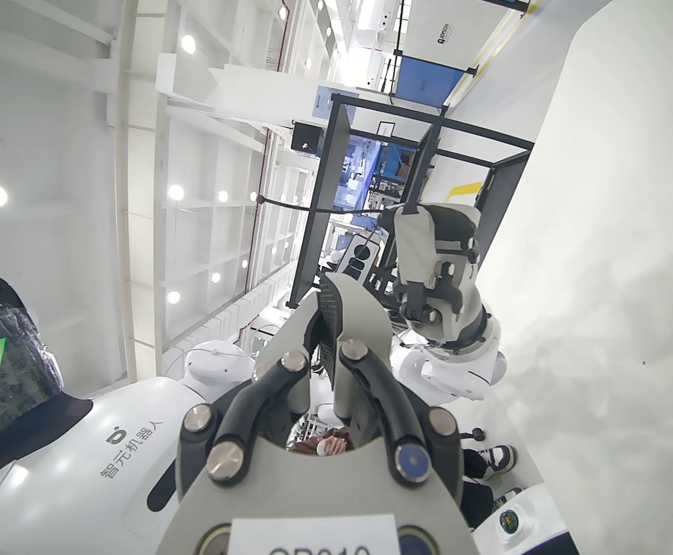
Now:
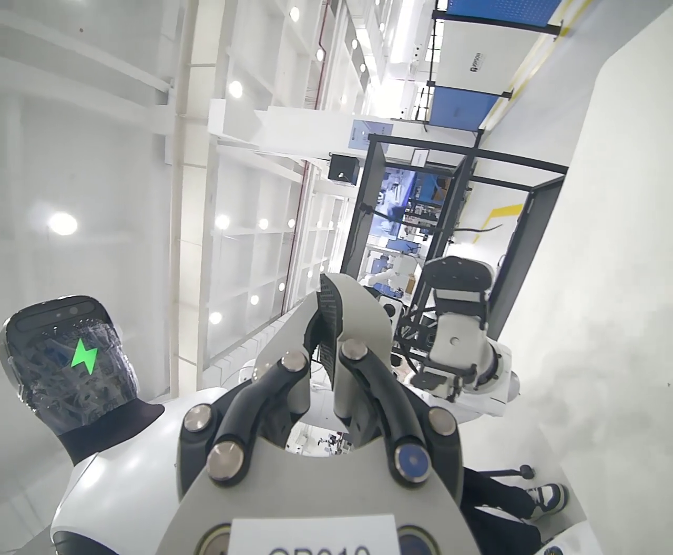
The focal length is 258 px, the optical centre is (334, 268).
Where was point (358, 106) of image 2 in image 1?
[323, 72]
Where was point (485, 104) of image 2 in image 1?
[450, 79]
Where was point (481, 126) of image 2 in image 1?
[446, 102]
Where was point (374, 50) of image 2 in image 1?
[340, 13]
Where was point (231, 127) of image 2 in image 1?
[182, 85]
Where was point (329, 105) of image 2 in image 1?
[293, 68]
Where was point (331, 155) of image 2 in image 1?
[294, 123]
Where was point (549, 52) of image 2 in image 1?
[515, 30]
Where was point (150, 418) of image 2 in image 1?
[75, 417]
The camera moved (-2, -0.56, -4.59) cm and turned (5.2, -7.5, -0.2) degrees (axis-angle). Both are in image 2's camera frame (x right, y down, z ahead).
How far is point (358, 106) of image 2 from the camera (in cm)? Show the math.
Same point in image 1: (323, 72)
Lens distortion: too large to triangulate
Estimated depth ≈ 477.4 cm
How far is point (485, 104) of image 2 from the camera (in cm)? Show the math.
Same point in image 1: (450, 79)
Lens distortion: too large to triangulate
Estimated depth ≈ 274.6 cm
